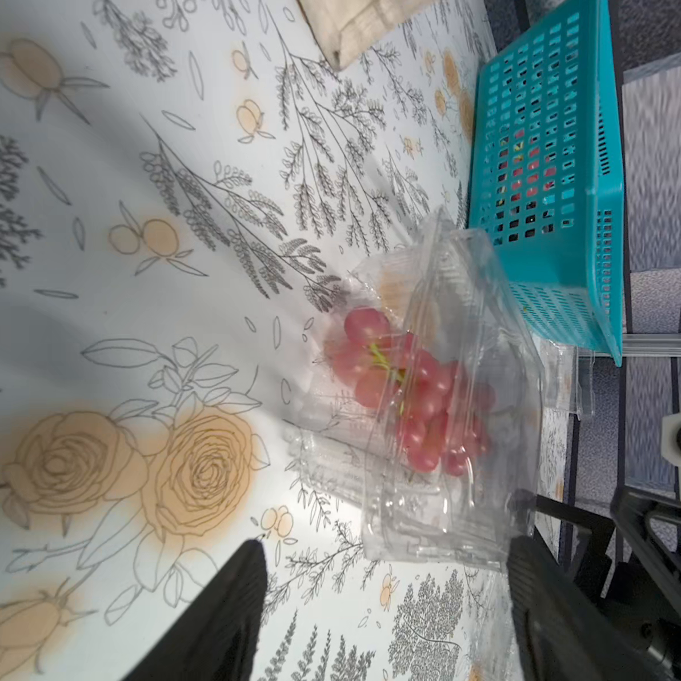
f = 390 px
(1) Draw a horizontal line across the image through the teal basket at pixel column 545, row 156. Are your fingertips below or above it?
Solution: below
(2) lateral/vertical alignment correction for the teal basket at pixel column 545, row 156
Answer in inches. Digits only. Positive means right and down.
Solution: +4.9, -2.7
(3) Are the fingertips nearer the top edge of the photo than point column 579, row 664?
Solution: yes
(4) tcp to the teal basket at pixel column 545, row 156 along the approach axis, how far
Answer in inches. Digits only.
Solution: 10.1
